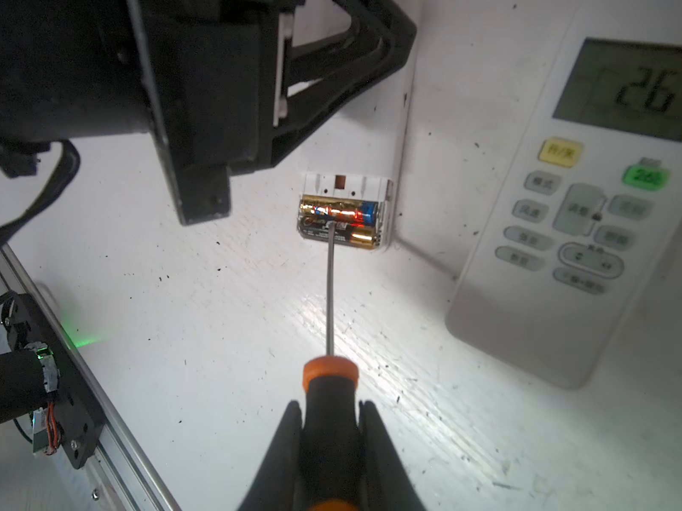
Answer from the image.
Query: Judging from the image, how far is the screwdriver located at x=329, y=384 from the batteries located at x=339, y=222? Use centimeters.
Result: 8.1 centimeters
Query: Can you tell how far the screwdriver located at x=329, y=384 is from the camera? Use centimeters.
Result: 8.6 centimeters
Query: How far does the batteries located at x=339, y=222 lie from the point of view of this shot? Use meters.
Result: 0.147 meters
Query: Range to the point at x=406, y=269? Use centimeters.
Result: 15.0 centimeters
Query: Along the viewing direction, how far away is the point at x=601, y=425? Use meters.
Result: 0.121 meters
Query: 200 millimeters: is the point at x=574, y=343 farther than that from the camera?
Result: no
